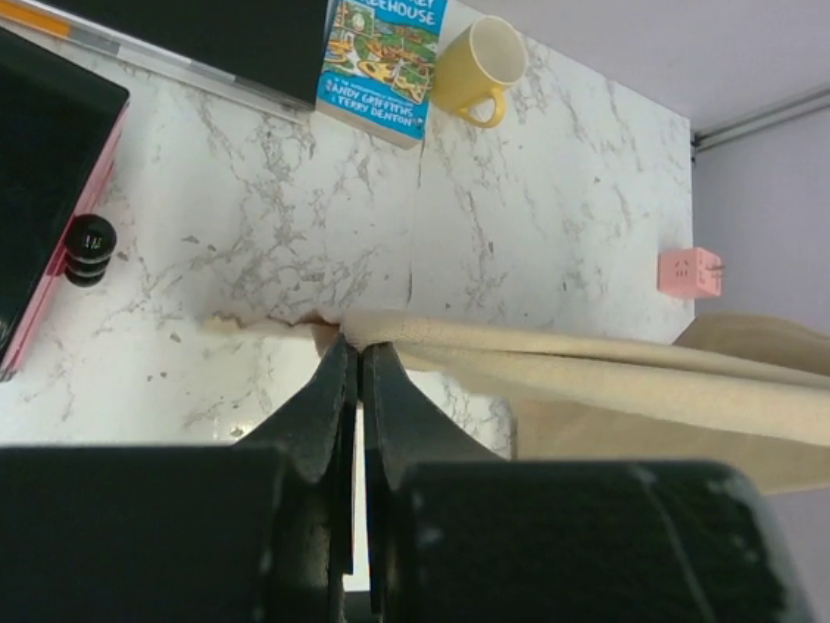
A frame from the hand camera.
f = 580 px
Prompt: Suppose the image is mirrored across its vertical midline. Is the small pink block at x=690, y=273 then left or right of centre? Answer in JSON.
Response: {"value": "left"}

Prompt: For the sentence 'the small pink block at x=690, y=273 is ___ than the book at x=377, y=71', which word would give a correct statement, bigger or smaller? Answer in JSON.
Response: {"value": "smaller"}

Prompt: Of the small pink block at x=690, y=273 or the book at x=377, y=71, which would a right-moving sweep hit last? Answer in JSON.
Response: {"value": "the small pink block"}

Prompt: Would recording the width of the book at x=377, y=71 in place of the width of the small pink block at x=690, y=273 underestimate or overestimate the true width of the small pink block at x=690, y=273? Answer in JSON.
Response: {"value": "overestimate"}

